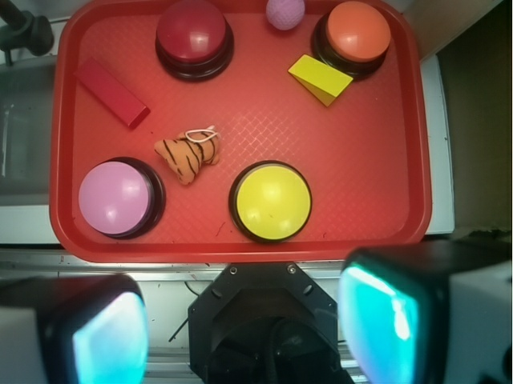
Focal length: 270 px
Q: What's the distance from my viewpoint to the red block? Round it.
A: Roughly 27 cm.
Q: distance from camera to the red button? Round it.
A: Roughly 26 cm.
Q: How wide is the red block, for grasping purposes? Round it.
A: Roughly 3 cm.
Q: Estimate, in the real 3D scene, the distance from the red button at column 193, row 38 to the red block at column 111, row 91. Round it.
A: Roughly 10 cm.
